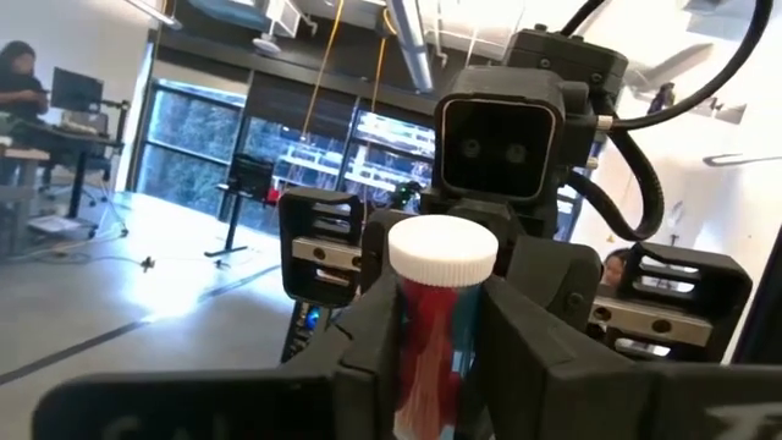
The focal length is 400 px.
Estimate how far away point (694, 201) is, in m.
4.098
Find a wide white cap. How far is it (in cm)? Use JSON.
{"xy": [444, 246], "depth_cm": 9.3}
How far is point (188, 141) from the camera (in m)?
4.704
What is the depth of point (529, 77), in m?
0.167
